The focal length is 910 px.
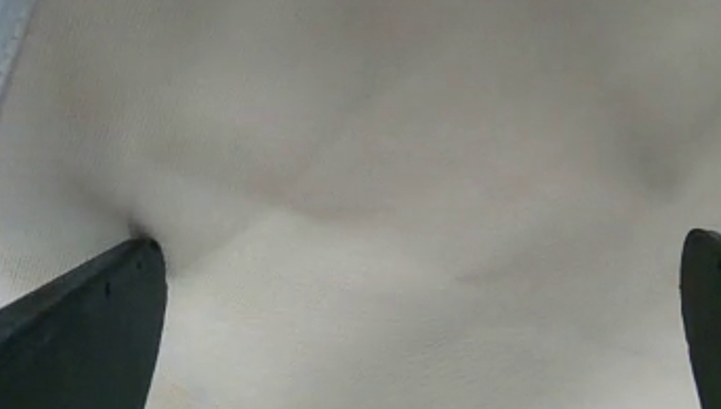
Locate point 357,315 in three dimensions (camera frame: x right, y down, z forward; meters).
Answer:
(0.000, 0.020, 0.169)

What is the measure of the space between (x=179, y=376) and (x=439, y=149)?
70 millimetres

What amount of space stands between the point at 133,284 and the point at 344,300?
4.2cm

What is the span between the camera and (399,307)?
0.555 ft

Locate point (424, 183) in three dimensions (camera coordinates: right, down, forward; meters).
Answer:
(0.011, -0.004, 0.148)

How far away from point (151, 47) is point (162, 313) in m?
0.05

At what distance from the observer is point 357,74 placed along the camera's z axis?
0.13m

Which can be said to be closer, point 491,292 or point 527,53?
point 527,53

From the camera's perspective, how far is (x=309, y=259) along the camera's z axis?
0.519 ft

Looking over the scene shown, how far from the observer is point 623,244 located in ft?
0.53

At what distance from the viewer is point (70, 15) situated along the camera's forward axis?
0.12m

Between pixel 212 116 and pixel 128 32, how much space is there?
18mm

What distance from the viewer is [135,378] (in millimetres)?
140

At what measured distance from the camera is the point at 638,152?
0.483 ft

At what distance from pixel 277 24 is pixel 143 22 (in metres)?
0.02

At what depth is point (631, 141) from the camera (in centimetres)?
14.6

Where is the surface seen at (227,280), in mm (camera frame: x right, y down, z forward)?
(-23, 13, 160)

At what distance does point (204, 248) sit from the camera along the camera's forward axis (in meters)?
0.15

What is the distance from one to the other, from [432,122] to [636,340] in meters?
0.07
